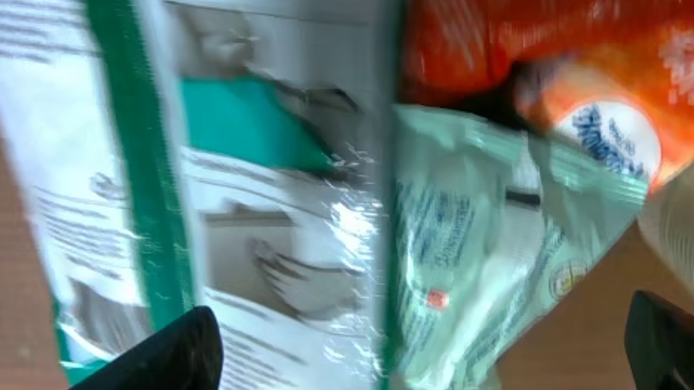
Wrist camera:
To narrow the gripper's gap from the barcode, is a move to the left or to the right needed?
left

Should the gripper move to the right or to the left in order to pull away from the pale green packet?
left

To be placed on the barcode, does the pale green packet have to go down or up in the frame?
down

